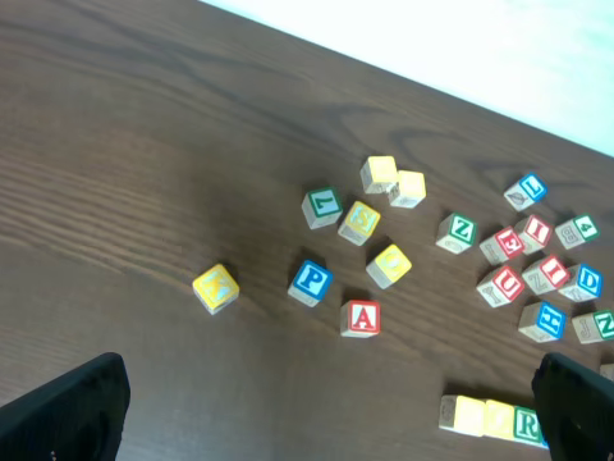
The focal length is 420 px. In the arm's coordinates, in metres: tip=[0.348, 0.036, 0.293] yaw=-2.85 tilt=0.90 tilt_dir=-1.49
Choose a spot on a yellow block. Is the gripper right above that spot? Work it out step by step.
Yellow block: pixel (499, 418)
Where the gripper would land: (236, 402)
Gap right in the image ≈ 0.238 m
Gap up in the image ≈ -0.011 m
Image right, in the arm's axes = (cos(yaw), sin(yaw)) = (cos(-2.85), sin(-2.85)) = (-0.958, -0.287)
Image up, in the arm's axes = (-sin(yaw), cos(yaw)) = (0.287, -0.958)
Move = gap right * image right + gap up * image up = 0.238 * (-0.958, -0.287) + (-0.011) * (0.287, -0.958) = (-0.231, -0.058) m
Target = tip + move = (0.348, 0.036) + (-0.231, -0.058) = (0.117, -0.022) m
Distance to move = sqrt((-0.231)^2 + (-0.058)^2) = 0.238 m
Lined up (within 0.02 m)? 0.238 >= 0.02, so no
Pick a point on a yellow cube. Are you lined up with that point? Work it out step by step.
Yellow cube: pixel (215, 287)
Where the gripper would land: (236, 402)
Gap right in the image ≈ -0.029 m
Gap up in the image ≈ 0.091 m
Image right, in the arm's axes = (cos(yaw), sin(yaw)) = (cos(-2.85), sin(-2.85)) = (-0.958, -0.287)
Image up, in the arm's axes = (-sin(yaw), cos(yaw)) = (0.287, -0.958)
Move = gap right * image right + gap up * image up = -0.029 * (-0.958, -0.287) + 0.091 * (0.287, -0.958) = (0.054, -0.079) m
Target = tip + move = (0.348, 0.036) + (0.054, -0.079) = (0.402, -0.043) m
Distance to move = sqrt(0.054^2 + (-0.079)^2) = 0.096 m
Lined up (within 0.02 m)? 0.096 >= 0.02, so no
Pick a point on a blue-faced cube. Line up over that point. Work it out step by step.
Blue-faced cube: pixel (308, 287)
Where the gripper would land: (236, 402)
Gap right in the image ≈ 0.054 m
Gap up in the image ≈ 0.099 m
Image right, in the arm's axes = (cos(yaw), sin(yaw)) = (cos(-2.85), sin(-2.85)) = (-0.958, -0.287)
Image up, in the arm's axes = (-sin(yaw), cos(yaw)) = (0.287, -0.958)
Move = gap right * image right + gap up * image up = 0.054 * (-0.958, -0.287) + 0.099 * (0.287, -0.958) = (-0.023, -0.110) m
Target = tip + move = (0.348, 0.036) + (-0.023, -0.110) = (0.325, -0.074) m
Distance to move = sqrt((-0.023)^2 + (-0.110)^2) = 0.112 m
Lined up already (within 0.02 m)? 0.112 >= 0.02, so no
